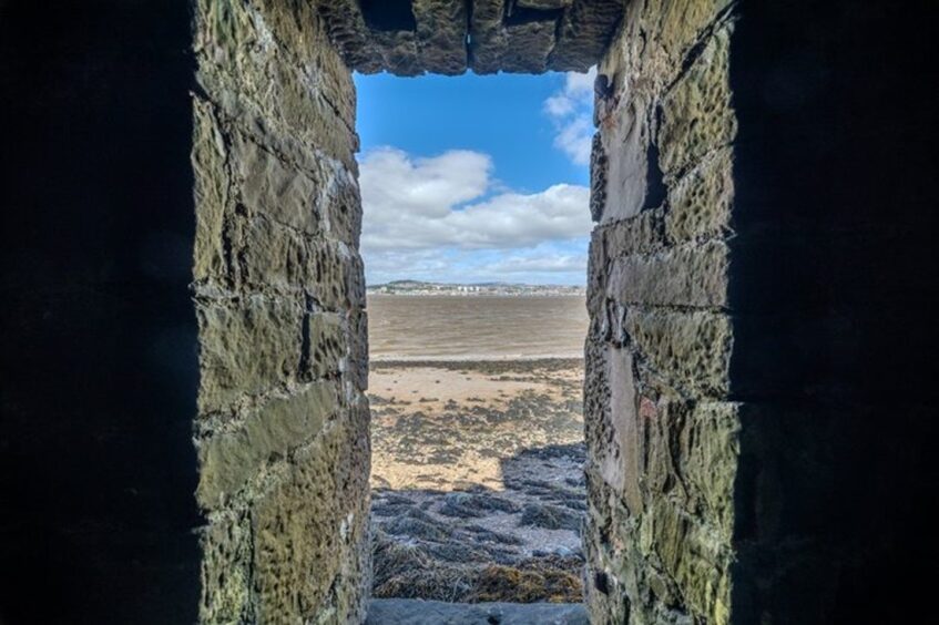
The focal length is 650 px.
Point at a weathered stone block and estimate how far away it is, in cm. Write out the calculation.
Position in the image: (210, 193)
Endpoints: (207, 104), (210, 277)
Size in the image = √((210 − 207)² + (277 − 104)²) = 173 px
Actual size ≈ 32.0 cm
Distance = focal length × actual size / size in the image = 650 × 32.0 / 173 = 120.2 cm
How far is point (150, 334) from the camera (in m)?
1.177
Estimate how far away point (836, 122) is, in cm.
121.0
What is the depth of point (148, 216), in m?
1.177
